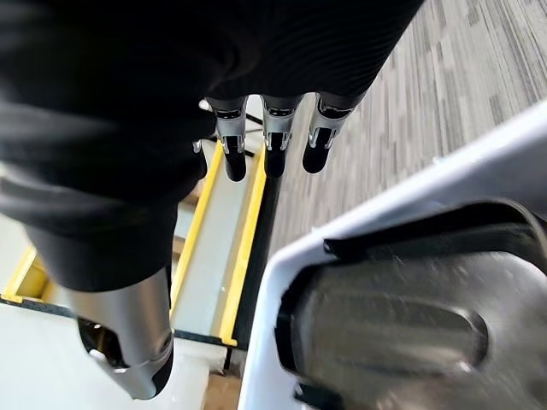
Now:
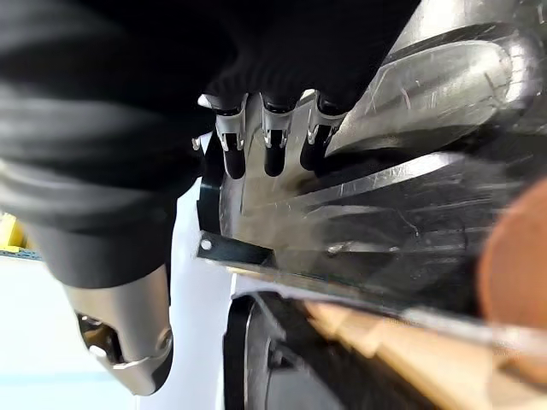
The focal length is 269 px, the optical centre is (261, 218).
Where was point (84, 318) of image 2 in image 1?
on the gripper
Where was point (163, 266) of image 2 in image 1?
on the gripper
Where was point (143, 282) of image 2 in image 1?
on the gripper
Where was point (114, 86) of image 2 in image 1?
on the gripper
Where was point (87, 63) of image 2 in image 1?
on the gripper
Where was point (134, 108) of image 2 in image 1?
on the gripper
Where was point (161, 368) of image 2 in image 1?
on the gripper
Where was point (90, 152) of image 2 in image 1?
on the gripper
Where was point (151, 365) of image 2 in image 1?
on the gripper
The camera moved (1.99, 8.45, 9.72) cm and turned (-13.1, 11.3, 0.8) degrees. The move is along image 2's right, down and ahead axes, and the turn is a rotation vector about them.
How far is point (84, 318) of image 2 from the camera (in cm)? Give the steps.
Match in image 1: it moves with the camera, so can't triangulate
Depth ≈ 7.9 cm
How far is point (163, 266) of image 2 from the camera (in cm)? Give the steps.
Match in image 1: it moves with the camera, so can't triangulate
Depth ≈ 7.8 cm
